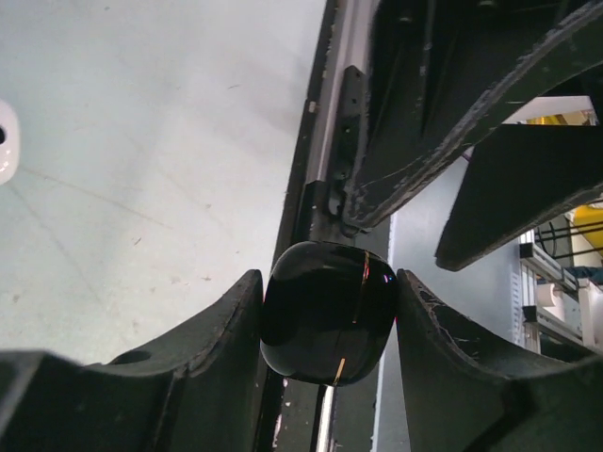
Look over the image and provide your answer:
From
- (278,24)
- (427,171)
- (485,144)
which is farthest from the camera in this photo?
(278,24)

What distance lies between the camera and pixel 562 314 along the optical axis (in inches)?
31.31

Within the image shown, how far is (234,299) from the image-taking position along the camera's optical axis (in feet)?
0.365

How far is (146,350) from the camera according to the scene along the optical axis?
0.258 ft

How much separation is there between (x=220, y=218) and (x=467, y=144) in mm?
253

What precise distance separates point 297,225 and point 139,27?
0.213 meters

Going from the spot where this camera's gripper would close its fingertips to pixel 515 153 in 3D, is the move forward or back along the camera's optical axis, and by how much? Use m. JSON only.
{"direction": "forward", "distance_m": 0.027}

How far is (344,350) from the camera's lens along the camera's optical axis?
12.6cm

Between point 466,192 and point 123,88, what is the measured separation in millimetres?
258

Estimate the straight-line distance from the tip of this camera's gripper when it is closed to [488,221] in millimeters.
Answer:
81

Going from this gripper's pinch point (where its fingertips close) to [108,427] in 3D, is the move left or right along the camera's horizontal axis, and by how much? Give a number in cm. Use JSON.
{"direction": "left", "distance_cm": 3.4}

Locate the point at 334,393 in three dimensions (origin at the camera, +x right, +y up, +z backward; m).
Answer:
(0.032, -0.157, -0.378)

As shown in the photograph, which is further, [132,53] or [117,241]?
[132,53]

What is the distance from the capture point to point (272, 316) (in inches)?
5.12

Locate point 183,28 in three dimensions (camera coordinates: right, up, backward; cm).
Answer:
(-10.0, 16.8, -35.4)

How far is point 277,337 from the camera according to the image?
0.130m

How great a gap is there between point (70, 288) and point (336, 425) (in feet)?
0.826

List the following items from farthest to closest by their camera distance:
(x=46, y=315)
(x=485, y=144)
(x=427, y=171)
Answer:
1. (x=46, y=315)
2. (x=485, y=144)
3. (x=427, y=171)

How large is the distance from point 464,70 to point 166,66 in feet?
0.921

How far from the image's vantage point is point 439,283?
0.532 m

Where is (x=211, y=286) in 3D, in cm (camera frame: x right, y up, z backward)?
(-7.0, -4.8, -32.6)

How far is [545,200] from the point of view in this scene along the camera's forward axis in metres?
0.162

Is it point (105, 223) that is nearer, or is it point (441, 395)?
point (441, 395)

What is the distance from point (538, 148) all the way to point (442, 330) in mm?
125

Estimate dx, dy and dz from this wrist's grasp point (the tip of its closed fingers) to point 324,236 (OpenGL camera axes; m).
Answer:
(0.012, 0.007, -0.259)

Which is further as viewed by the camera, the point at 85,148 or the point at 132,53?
the point at 132,53

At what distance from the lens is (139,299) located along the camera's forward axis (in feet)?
0.948
